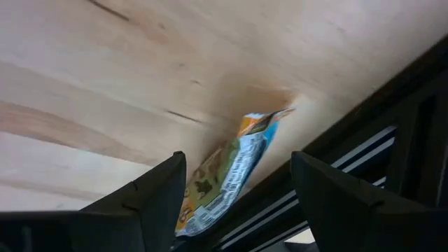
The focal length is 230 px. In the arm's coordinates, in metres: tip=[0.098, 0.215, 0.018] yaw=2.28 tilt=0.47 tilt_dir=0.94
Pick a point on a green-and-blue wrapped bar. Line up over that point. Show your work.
Green-and-blue wrapped bar: at (227, 171)
Where the gripper would land: (243, 156)
Offset right in the image ≈ -0.008 m
Offset up in the image ≈ -0.012 m
Image right, in the arm's axes = (cos(yaw), sin(yaw)) = (cos(2.28), sin(2.28)) = (-0.651, 0.759)
Image up, in the arm's axes = (-sin(yaw), cos(yaw)) = (-0.759, -0.651)
Move = offset right × image right + offset up × image up = -0.008 × (-0.651, 0.759) + (-0.012) × (-0.759, -0.651) = (0.014, 0.002) m
New position = tip + move = (0.098, 0.215) + (0.014, 0.002) = (0.112, 0.217) m
Distance to move = √(0.014² + 0.002²) = 0.014 m
Lined up before the move (within 0.02 m)? 0.014 < 0.02, so yes
